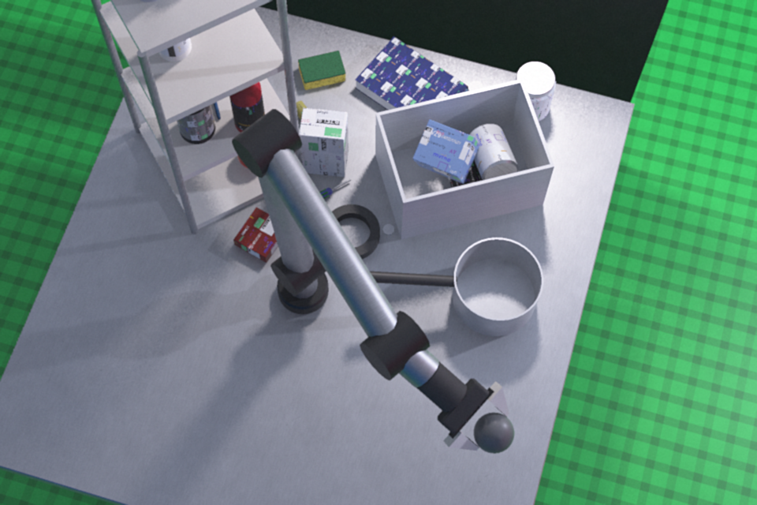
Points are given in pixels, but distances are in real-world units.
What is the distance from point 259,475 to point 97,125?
1.340 meters

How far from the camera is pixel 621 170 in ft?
10.927

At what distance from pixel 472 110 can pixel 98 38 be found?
133.7 centimetres

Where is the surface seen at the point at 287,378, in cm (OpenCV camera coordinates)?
(-17.4, 24.1, 245.8)

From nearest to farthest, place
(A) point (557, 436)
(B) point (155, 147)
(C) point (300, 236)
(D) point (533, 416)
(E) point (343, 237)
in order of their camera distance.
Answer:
(E) point (343, 237)
(C) point (300, 236)
(D) point (533, 416)
(B) point (155, 147)
(A) point (557, 436)

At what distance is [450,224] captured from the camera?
2574 millimetres

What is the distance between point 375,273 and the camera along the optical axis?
2.414 meters

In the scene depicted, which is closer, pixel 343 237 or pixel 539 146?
pixel 343 237

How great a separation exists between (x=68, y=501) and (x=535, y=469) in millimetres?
1180

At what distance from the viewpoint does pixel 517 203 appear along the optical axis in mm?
2571

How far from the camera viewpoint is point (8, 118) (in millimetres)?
3375

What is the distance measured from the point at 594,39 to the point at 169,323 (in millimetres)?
1150

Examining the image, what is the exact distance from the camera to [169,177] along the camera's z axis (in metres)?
2.606

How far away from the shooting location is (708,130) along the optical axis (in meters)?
3.380

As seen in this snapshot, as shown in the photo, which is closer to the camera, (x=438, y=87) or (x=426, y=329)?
(x=426, y=329)

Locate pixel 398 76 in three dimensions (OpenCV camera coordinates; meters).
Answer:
(0.042, -0.369, 2.687)

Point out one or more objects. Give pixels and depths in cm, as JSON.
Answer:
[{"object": "sponge", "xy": [322, 69], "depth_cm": 269.2}, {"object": "box", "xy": [446, 151], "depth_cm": 245.2}]

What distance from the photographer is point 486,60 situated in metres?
3.086
